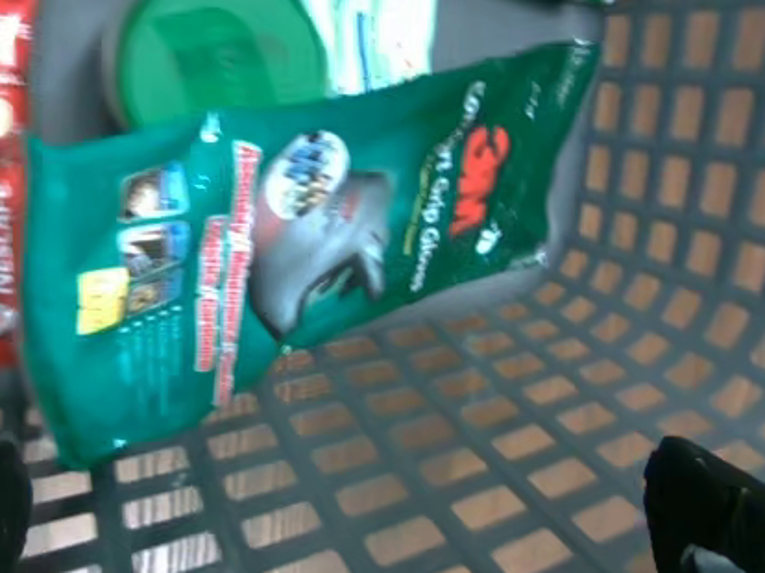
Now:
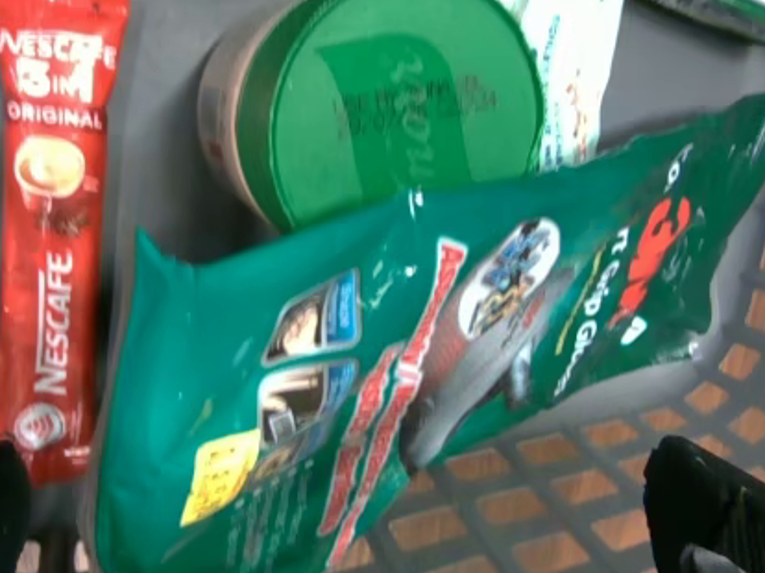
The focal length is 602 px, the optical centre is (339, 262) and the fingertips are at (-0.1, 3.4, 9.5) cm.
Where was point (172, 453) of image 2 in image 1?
[63, 276]
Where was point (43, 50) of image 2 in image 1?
out of view
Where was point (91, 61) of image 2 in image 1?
[10, 35]
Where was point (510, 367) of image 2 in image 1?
[355, 258]
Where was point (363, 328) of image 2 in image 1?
[190, 201]
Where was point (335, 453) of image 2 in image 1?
[194, 301]
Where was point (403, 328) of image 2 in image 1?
[222, 204]
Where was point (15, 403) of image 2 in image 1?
out of view
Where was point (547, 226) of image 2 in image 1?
[330, 136]
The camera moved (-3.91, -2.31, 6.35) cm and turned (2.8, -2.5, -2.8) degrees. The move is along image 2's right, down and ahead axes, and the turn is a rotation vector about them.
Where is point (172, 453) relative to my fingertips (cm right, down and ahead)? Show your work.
Match in image 1: (63, 276)
Lens distortion: small
Corrected for the turn = (63, 276) rotated by (-2.8, 2.5, 2.8) degrees = (93, 292)
Shift in y = 292 - 453 = -161 px
Pixels from centre = 292 - 262 = 30 px
Depth = (focal length * move down - pixels from centre * move ahead) / shift = (602 * (-2.31) - 30 * 6.35) / (-161) = (-1390.62 - 190.5) / (-161) = -1581.12 / (-161) = 9.8 cm
Right of the camera = (x - centre x) * depth / focal length = (172 - 339) * 9.8 / 602 = -2.7 cm
Down from the camera = (y - centre y) * depth / focal length = (453 - 262) * 9.8 / 602 = 3.1 cm
From the fingertips = (right, down, depth) - fingertips = (-2.7, 3.1, 9.8) - (-0.1, 3.4, 9.5) = (-2.6, -0.3, 0.3) cm
If I closed now, would that point be between the fingertips? maybe
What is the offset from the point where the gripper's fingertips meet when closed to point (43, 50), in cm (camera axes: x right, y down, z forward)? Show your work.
Match in image 1: out of view, so can't triangulate
Estimated depth ≈ 16.3 cm
Right of the camera = (x - centre x) * depth / focal length = (43 - 339) * 16.3 / 602 = -8.0 cm
Down from the camera = (y - centre y) * depth / focal length = (50 - 262) * 16.3 / 602 = -5.7 cm
From the fingertips = (right, down, depth) - fingertips = (-8.0, -5.7, 16.3) - (-0.1, 3.4, 9.5) = (-7.9, -9.1, 6.8) cm
If I closed now, would that point be between the fingertips? no
